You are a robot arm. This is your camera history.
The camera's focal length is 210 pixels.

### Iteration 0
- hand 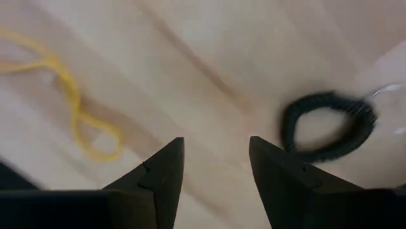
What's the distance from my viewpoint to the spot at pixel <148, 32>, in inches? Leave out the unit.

5.3

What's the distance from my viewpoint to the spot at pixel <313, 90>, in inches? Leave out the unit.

5.3

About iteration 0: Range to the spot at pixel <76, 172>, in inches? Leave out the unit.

7.8


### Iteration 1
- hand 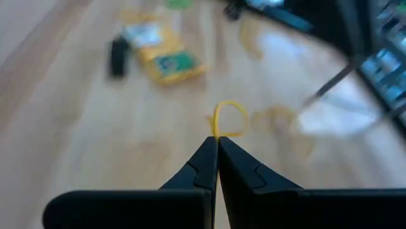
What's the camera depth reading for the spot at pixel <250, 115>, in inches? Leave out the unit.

11.1

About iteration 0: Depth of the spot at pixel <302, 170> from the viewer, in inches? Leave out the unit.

2.8

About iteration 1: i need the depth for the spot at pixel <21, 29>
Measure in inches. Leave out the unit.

8.7

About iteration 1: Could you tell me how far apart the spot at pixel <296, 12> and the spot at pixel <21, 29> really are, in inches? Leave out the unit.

11.3

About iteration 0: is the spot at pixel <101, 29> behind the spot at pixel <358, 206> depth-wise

Yes

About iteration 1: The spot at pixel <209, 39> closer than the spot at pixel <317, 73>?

Yes

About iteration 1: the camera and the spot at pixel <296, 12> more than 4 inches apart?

Yes

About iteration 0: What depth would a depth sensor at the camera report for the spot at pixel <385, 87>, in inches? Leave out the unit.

5.0

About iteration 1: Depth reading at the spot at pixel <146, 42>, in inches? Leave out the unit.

10.6

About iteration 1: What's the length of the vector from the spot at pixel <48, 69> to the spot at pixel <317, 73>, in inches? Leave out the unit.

18.7

